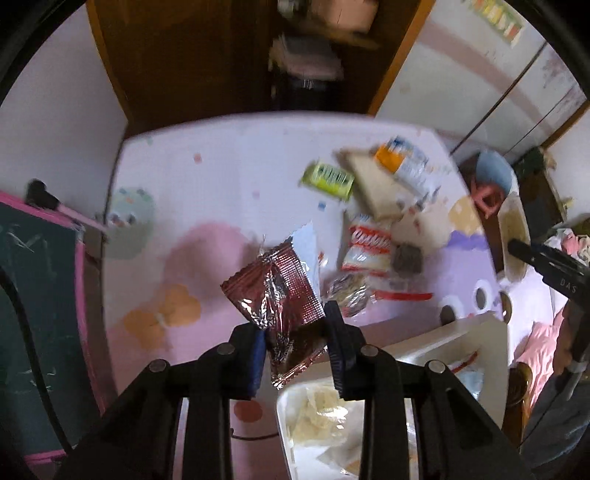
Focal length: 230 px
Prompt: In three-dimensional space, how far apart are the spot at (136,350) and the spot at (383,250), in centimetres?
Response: 36.4 centimetres

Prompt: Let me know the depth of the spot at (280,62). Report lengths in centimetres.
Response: 73.7 centimetres

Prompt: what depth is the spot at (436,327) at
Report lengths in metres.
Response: 0.285 metres

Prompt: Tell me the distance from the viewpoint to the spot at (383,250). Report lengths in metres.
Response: 0.298 metres

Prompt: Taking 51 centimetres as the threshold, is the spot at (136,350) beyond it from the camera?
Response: no

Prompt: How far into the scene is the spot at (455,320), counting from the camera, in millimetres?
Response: 292 millimetres

